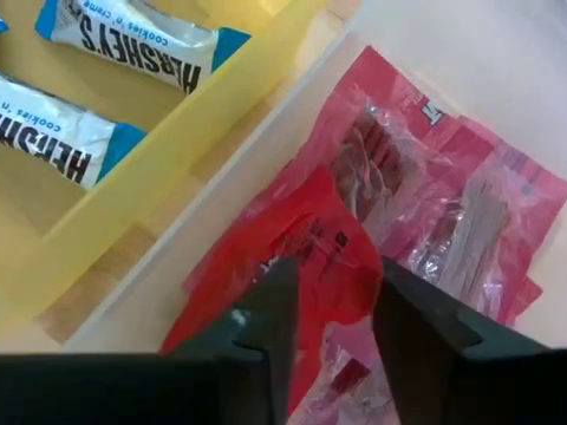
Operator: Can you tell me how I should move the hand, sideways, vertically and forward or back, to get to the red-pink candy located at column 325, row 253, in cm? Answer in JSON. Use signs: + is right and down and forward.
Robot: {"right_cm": -0.5, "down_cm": -0.8, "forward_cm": -0.1}
